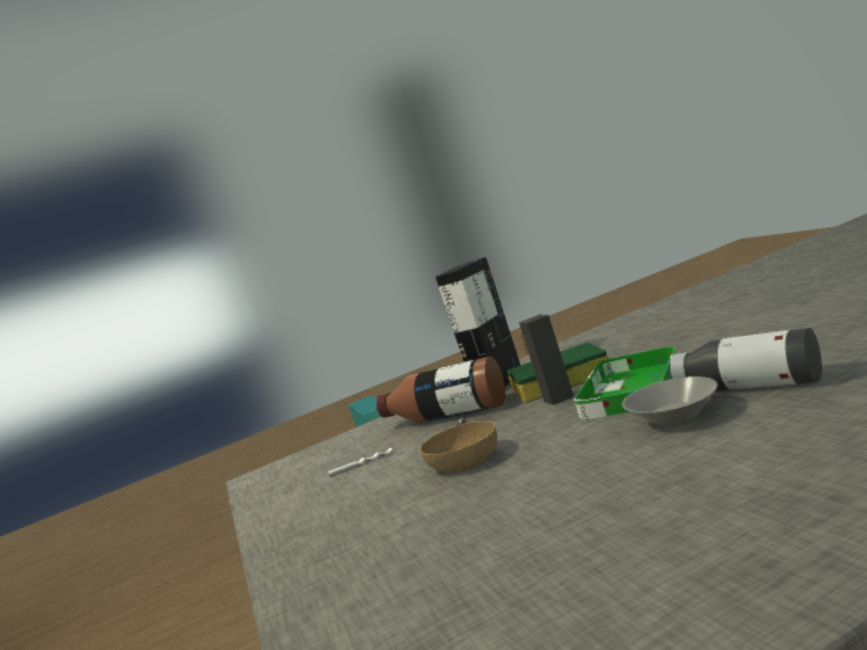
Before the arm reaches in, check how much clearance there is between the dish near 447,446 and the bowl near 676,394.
Approx. 125 millimeters.
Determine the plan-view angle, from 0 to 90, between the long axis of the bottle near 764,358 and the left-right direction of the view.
Approx. 40 deg.
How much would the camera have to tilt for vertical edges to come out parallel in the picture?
Approx. 8 deg.
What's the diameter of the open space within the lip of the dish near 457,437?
Approx. 76 millimeters.
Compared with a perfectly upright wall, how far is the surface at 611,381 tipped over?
Approx. 88 deg.
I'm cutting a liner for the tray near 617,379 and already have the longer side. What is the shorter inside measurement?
Approx. 86 millimeters.
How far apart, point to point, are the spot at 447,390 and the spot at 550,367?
Approx. 131 millimeters.
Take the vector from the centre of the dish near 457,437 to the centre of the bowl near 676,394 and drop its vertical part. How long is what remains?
Approx. 205 millimeters.
